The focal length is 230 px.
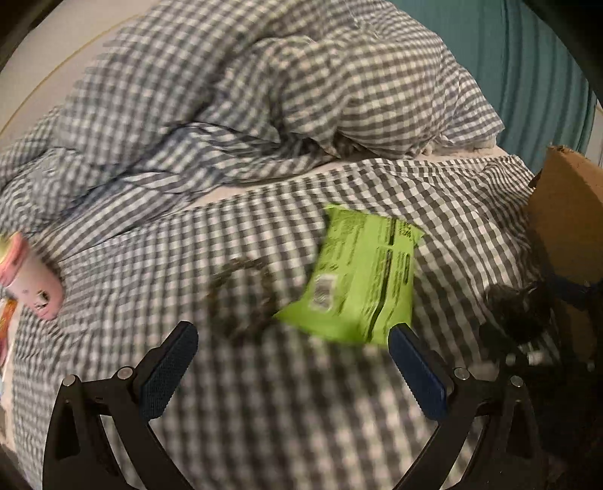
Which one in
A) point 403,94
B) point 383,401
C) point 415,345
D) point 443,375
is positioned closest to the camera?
point 443,375

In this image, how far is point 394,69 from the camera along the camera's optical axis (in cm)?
19.5

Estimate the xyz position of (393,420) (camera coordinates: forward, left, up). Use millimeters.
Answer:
(126, -72, -118)

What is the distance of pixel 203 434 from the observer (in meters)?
0.130

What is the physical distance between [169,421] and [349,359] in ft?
0.519

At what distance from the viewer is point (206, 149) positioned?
27.4 cm

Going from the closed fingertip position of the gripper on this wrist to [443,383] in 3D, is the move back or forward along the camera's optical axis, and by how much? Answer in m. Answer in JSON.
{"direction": "back", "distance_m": 0.073}

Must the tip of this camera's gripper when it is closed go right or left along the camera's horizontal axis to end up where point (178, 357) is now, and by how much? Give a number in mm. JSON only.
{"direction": "left", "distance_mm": 48}

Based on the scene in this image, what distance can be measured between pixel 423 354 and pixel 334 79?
0.264 m

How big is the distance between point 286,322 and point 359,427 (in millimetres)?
99

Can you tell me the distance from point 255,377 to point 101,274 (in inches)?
10.35

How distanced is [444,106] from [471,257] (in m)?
0.260

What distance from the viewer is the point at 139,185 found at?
0.263 meters

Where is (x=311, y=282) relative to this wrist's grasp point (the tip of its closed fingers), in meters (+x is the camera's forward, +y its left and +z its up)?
(0.047, -0.014, 0.015)

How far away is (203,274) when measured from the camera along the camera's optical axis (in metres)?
0.225

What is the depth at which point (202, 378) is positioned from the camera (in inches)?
6.31

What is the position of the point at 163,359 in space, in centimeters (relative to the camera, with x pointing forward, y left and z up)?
(7.2, 4.9, -3.8)

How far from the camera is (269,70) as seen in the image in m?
0.200

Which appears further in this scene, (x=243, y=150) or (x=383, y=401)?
(x=243, y=150)

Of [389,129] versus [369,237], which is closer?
[369,237]

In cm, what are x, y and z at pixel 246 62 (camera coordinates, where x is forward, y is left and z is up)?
(19.4, 5.4, 22.7)

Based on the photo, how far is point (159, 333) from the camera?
0.614 feet

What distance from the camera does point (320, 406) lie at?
14.1 cm

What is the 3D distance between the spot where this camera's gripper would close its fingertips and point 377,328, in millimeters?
65

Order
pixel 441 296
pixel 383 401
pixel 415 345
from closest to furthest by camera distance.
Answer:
pixel 415 345 → pixel 383 401 → pixel 441 296

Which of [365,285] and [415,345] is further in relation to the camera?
[365,285]

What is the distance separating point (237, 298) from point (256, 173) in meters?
0.172
